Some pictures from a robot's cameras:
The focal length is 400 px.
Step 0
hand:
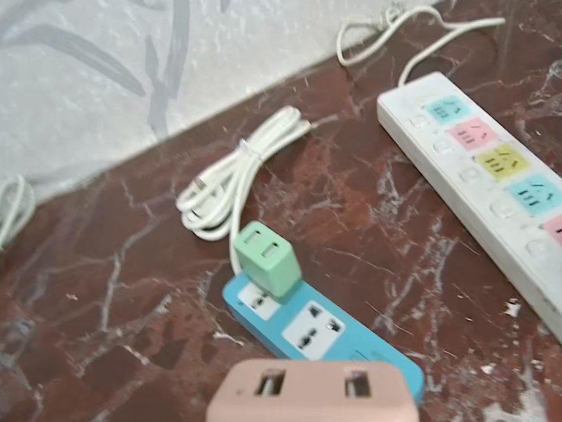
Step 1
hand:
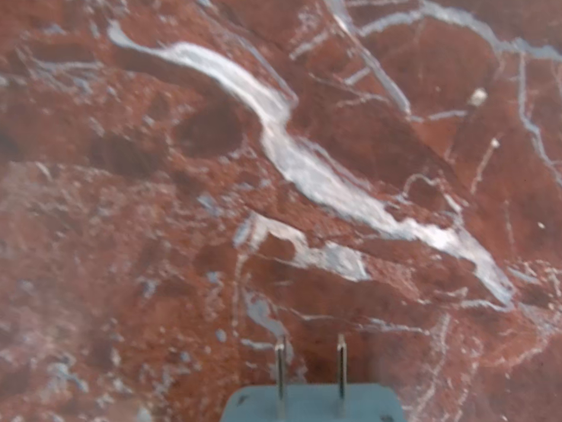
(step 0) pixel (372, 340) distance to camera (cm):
26.1
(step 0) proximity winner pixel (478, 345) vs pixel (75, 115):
pixel (478, 345)
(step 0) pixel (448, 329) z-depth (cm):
28.3
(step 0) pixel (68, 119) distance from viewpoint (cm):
50.5
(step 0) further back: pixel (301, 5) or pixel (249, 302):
pixel (301, 5)
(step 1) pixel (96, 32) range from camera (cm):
10.5
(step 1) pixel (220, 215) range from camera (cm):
10.7
